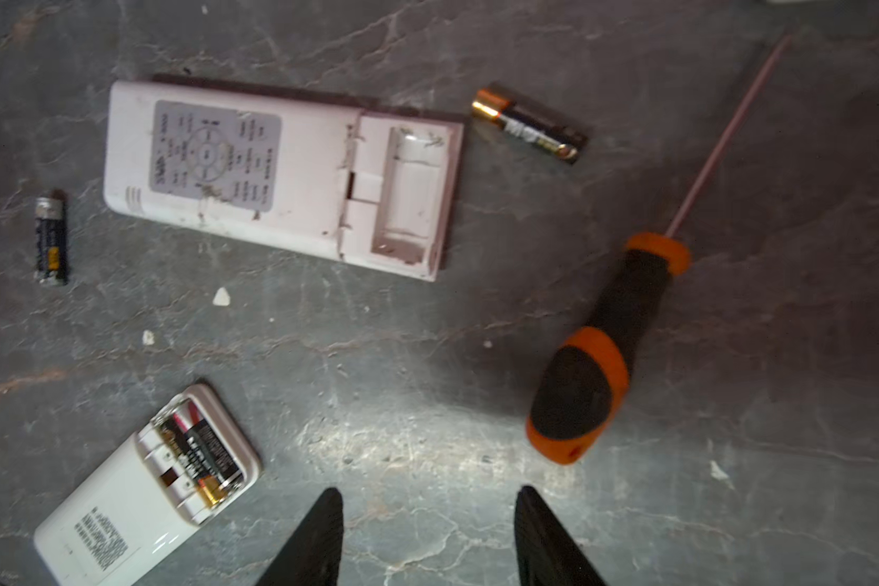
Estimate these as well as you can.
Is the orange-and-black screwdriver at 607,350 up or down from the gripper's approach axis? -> up
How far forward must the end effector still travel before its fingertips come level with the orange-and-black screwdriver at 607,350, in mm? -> 35 millimeters
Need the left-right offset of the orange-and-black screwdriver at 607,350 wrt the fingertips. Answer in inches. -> right: 2.4 inches
